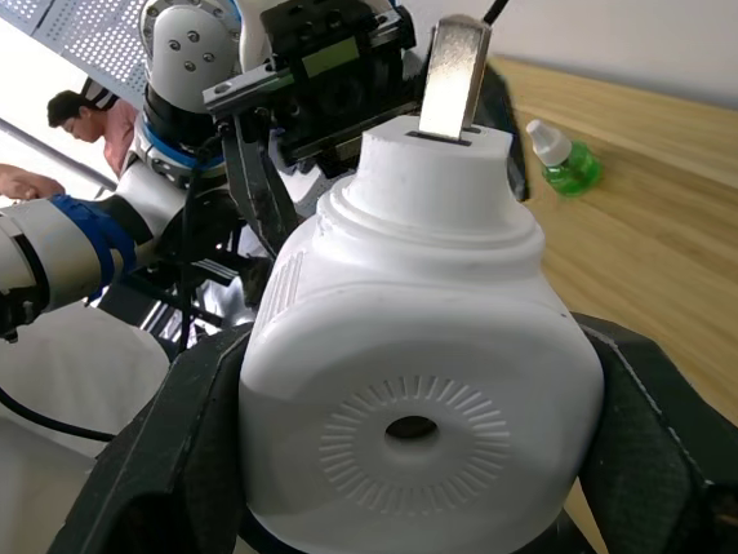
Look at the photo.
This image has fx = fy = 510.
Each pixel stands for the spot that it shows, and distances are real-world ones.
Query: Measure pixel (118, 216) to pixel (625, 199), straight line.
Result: 16.6 inches
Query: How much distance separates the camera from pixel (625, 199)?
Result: 18.1 inches
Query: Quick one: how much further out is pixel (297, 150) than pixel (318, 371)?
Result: 4.7 inches
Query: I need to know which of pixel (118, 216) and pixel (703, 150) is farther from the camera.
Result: Pixel (703, 150)
